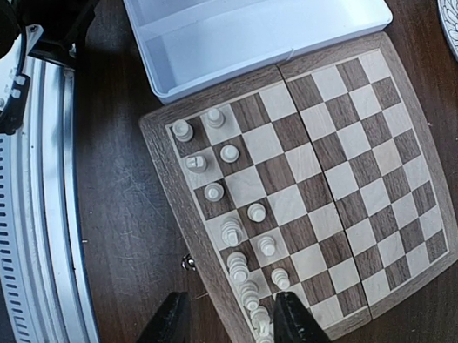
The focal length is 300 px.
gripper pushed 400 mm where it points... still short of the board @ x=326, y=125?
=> No.
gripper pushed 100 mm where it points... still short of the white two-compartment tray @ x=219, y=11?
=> Yes.
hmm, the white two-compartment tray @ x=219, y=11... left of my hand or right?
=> Left, as far as I can tell.
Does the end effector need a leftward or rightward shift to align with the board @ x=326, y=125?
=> Right!
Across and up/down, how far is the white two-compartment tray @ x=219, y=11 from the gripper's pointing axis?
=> It's 11 mm to the left and 104 mm up.
